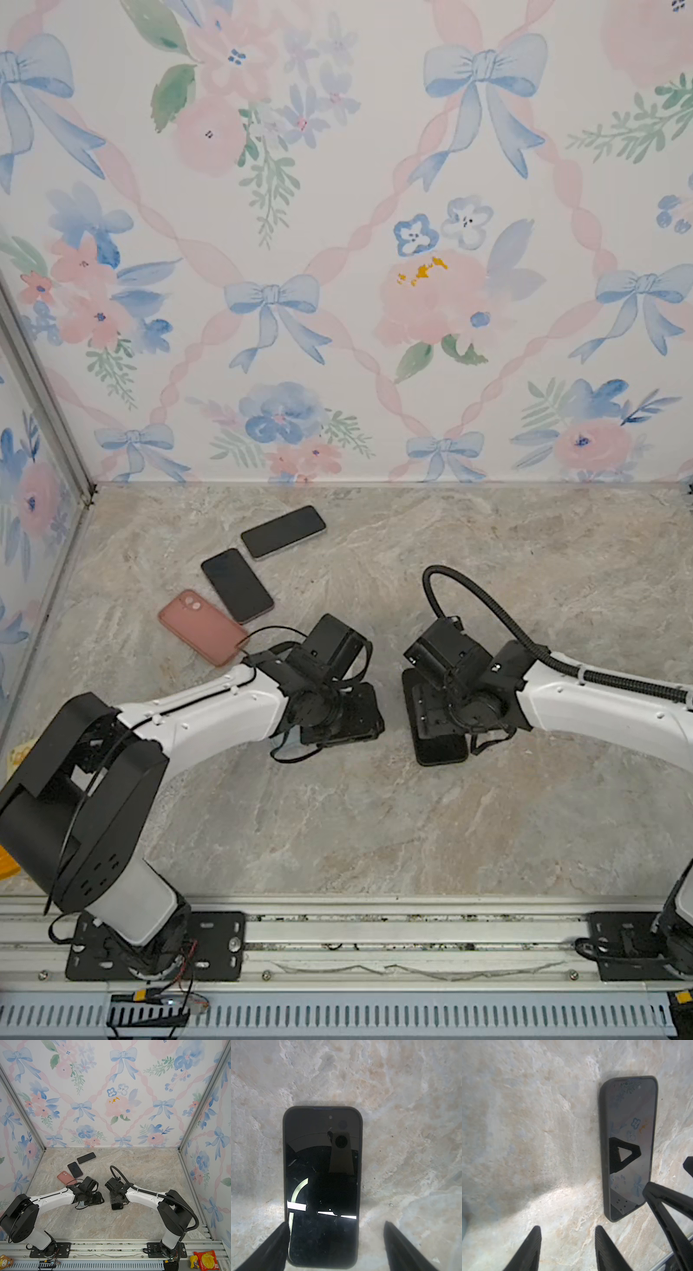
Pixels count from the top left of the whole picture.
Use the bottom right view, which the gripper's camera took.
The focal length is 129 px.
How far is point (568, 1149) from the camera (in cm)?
12.0
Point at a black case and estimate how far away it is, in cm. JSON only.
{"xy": [603, 1144], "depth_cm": 13.2}
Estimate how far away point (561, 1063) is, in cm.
10.2
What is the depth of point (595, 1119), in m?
0.13
